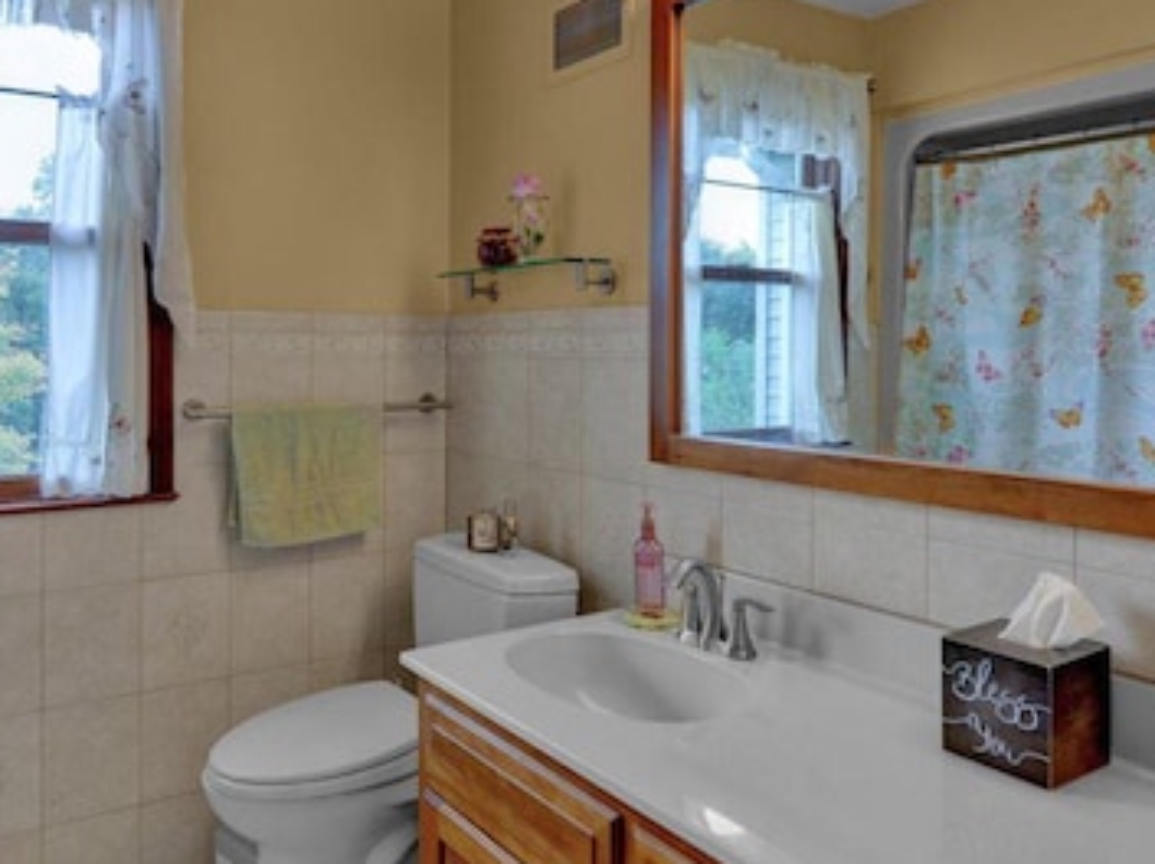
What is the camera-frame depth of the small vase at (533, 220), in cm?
220.6
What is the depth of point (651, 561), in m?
1.80
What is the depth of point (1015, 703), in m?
1.15
